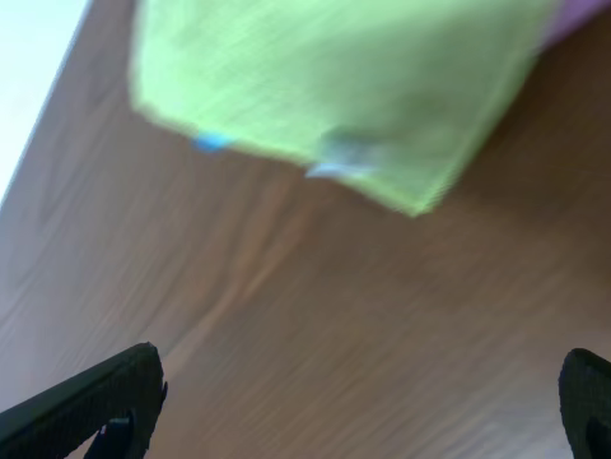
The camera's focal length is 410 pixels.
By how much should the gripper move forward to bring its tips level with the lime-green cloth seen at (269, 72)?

Approx. 101 millimeters.

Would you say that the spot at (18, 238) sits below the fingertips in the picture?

No.

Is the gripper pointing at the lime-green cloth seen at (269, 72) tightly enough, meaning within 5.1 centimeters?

no

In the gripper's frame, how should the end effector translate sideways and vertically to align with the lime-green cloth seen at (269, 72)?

Left 35 millimeters; up 59 millimeters.

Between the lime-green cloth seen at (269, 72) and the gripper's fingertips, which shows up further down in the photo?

The gripper's fingertips.

